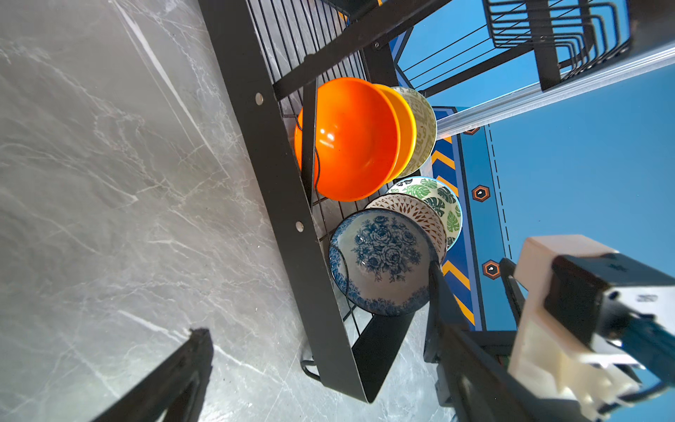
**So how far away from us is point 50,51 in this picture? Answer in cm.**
Close to 13.7 cm.

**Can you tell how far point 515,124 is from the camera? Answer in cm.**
That's 65.0 cm.

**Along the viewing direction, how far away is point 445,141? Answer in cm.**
76.8 cm or so.

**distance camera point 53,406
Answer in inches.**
4.8 in.

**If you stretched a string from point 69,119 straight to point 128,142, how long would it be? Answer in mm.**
28 mm or so.

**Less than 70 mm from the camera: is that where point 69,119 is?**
no

